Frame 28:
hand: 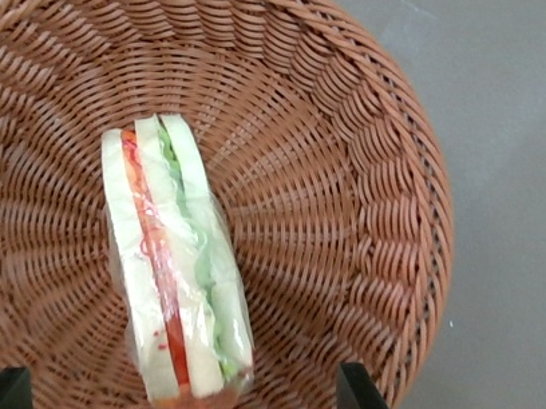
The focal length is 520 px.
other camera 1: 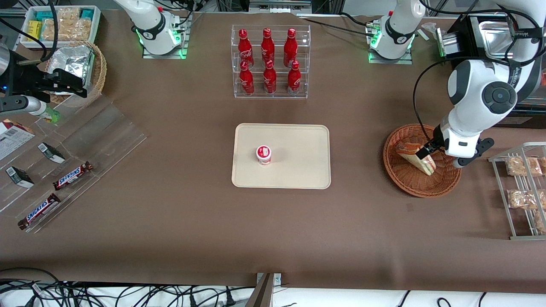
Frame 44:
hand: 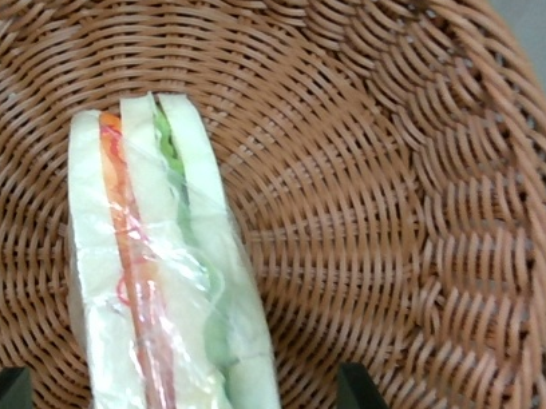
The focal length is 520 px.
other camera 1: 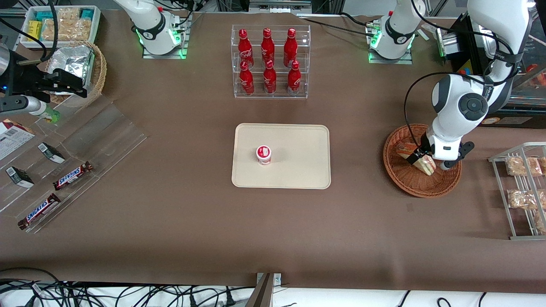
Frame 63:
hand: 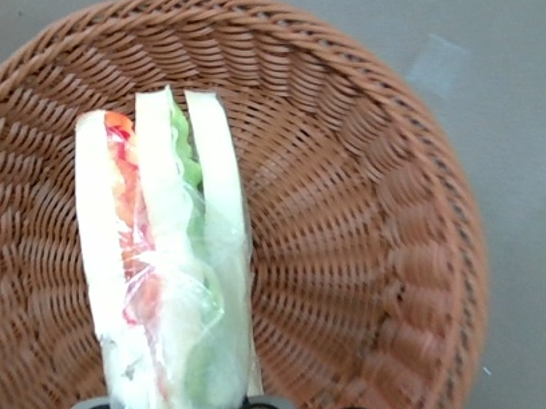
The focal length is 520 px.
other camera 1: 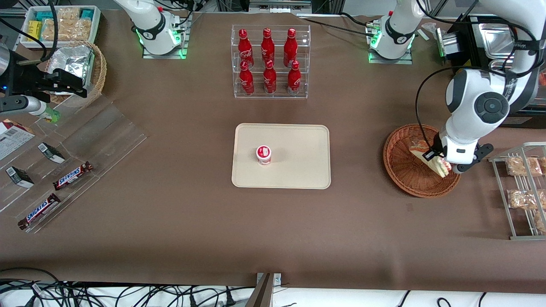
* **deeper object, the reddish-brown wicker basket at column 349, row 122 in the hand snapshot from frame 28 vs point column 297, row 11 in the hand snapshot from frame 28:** The reddish-brown wicker basket at column 349, row 122 in the hand snapshot from frame 28.
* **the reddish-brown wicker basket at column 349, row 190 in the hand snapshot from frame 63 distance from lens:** 11.7 inches.
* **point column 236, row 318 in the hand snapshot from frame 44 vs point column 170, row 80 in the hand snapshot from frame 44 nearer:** Point column 236, row 318 in the hand snapshot from frame 44.
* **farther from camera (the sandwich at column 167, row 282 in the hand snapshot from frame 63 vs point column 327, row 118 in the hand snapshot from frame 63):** Point column 327, row 118 in the hand snapshot from frame 63.
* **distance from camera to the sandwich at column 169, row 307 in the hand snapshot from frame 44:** 5.3 inches.
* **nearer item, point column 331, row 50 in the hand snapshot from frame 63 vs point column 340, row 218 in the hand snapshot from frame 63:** Point column 331, row 50 in the hand snapshot from frame 63.
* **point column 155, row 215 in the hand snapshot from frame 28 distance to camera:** 9.1 inches.
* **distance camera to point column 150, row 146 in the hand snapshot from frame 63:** 5.9 inches.
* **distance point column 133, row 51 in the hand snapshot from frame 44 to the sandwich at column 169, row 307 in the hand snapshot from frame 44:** 4.8 inches.
